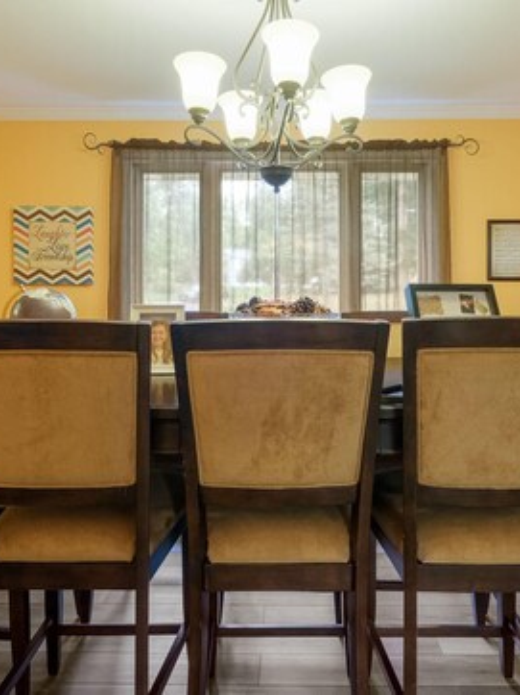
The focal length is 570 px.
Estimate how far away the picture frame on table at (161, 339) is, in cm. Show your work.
Opposite edges: (158, 304), (158, 373)
True span ≈ 23.6 cm
Span in pixels = 373 - 304 = 69 px
Depth = focal length · true span / span in pixels = 570 · 23.6 / 69 = 195.0 cm
